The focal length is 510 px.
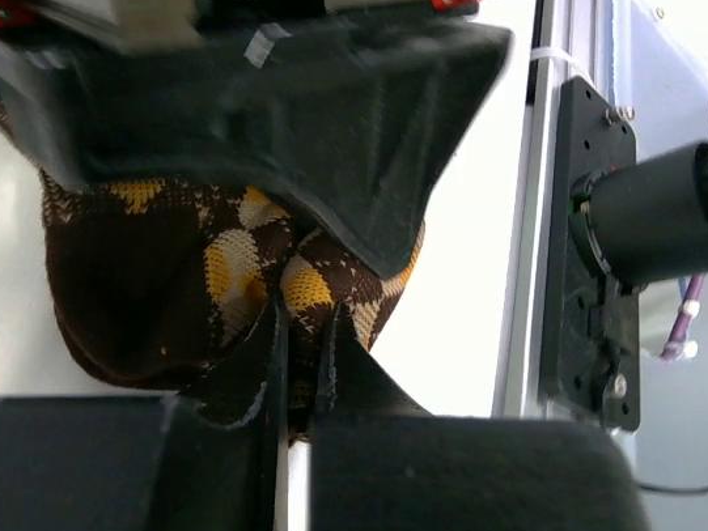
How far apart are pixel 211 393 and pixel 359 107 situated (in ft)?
0.20

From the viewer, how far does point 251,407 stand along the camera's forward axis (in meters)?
0.07

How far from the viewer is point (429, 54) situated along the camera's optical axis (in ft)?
0.32

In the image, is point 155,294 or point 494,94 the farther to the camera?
point 494,94

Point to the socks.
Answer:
(168,287)

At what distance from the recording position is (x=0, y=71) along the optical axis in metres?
0.06

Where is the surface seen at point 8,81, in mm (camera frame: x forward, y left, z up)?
(58, 41, 22)

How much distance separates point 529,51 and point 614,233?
128 mm

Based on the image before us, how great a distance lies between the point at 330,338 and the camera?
11.0cm

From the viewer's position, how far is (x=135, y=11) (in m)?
0.05

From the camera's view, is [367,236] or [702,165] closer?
[367,236]

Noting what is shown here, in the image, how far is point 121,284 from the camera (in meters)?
0.13

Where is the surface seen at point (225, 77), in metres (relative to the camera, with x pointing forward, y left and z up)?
(0.067, 0.017, 0.025)

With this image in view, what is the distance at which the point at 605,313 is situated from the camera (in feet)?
0.84

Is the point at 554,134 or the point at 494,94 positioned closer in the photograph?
the point at 494,94

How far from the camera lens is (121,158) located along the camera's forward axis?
0.209ft

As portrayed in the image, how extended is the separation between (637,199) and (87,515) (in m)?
0.27

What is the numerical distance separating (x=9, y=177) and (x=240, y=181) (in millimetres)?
85
